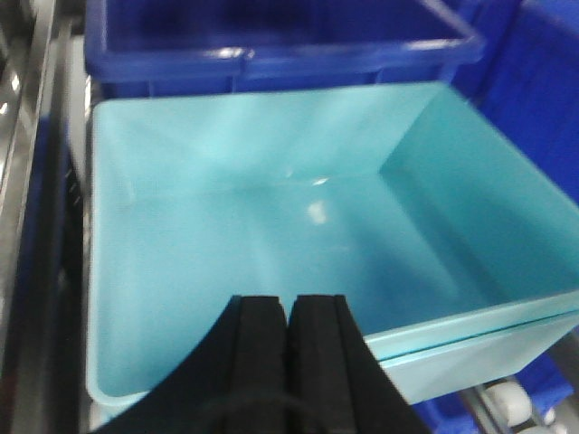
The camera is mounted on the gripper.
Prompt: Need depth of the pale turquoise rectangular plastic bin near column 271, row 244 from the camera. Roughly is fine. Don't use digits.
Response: Fifteen inches

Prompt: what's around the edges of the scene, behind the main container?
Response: there are dark blue plastic-looking surfaces at the top and right, and a dark metallic-looking strip on the left.

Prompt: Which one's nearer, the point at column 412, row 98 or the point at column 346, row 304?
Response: The point at column 346, row 304

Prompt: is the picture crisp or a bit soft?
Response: a bit soft and blurry

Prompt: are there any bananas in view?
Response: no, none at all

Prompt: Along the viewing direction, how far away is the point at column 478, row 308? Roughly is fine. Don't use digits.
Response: Fourteen inches

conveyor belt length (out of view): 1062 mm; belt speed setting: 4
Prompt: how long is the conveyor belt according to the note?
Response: the note says the conveyor belt is 1062 mm long.

